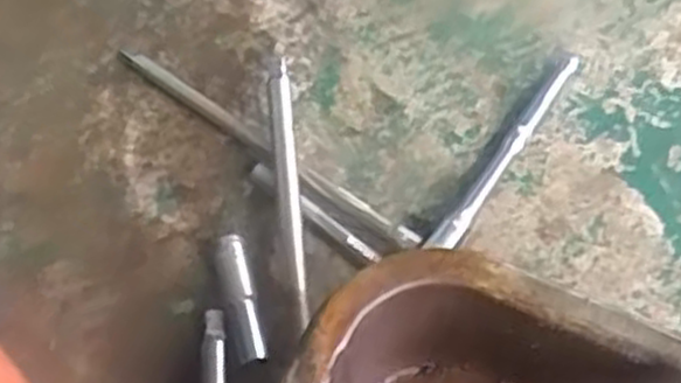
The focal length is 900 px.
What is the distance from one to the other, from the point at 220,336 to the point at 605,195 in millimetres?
259

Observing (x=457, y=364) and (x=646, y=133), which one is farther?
(x=646, y=133)

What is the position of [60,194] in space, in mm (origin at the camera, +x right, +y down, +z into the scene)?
(-184, 2, 593)

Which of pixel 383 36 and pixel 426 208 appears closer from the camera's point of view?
pixel 426 208

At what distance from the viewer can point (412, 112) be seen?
60.2 cm

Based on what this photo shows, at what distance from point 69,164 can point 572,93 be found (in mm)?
340

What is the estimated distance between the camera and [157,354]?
1.768 ft

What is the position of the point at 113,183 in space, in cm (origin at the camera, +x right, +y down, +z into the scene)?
(-14.7, -0.5, 58.5)

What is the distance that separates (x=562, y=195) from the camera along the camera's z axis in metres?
0.572

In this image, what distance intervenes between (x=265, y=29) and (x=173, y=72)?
0.071 metres

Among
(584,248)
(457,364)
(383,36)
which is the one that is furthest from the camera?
(383,36)

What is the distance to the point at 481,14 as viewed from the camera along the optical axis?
63.7 centimetres

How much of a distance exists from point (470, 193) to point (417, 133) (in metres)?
0.064

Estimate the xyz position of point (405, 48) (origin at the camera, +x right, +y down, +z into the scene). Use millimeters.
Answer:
(45, -99, 624)

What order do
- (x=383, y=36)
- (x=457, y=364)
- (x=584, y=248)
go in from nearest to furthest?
(x=457, y=364), (x=584, y=248), (x=383, y=36)

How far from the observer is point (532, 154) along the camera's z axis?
1.925 ft

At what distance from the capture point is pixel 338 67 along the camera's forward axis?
24.31 inches

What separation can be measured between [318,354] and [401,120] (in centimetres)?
22.4

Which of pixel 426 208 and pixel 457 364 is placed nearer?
pixel 457 364

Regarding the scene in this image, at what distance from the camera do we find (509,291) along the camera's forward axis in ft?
1.430

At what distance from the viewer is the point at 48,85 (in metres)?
0.624

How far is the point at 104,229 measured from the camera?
1.902 feet

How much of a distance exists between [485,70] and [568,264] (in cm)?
14.9
